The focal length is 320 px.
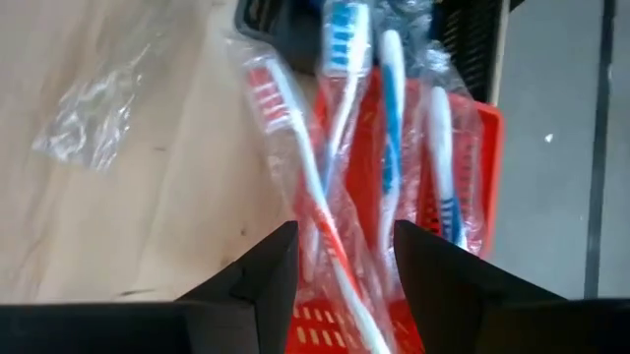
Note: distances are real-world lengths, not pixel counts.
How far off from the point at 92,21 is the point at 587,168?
1.826 metres

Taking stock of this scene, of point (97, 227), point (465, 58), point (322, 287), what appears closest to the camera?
point (322, 287)

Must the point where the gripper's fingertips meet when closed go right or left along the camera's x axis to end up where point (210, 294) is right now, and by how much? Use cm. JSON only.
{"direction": "left", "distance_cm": 3.1}

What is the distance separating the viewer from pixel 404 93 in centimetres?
16.5

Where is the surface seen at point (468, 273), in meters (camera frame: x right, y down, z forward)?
(0.031, 0.021, 0.067)

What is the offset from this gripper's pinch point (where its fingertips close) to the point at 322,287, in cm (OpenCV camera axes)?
(-1.0, 3.8, 5.2)

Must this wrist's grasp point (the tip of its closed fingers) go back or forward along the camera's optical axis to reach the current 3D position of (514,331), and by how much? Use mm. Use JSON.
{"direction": "back", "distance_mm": 59}

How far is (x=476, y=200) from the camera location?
17.0 cm

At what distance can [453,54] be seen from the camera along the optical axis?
0.227 meters

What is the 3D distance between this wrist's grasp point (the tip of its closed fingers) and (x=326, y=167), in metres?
0.058

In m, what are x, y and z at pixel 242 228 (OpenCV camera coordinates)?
(-0.050, 0.033, 0.203)

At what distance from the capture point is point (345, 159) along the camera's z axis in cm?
16.7

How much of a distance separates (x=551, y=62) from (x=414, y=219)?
1.710m

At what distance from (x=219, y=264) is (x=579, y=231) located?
1.684 metres

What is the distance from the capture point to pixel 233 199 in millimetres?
204

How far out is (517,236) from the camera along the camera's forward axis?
1291mm

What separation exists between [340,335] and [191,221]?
11.0 cm

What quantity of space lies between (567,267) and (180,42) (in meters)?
1.674

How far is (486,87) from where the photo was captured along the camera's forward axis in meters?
0.201

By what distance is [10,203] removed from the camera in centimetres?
17.4

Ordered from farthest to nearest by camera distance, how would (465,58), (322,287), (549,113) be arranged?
(549,113)
(465,58)
(322,287)

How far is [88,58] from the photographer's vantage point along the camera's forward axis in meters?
0.192

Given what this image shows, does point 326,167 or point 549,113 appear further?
point 549,113

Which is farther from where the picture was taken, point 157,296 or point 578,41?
point 578,41

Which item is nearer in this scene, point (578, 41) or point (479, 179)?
point (479, 179)

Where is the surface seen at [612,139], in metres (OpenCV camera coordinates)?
(1.373, -0.176, 1.485)
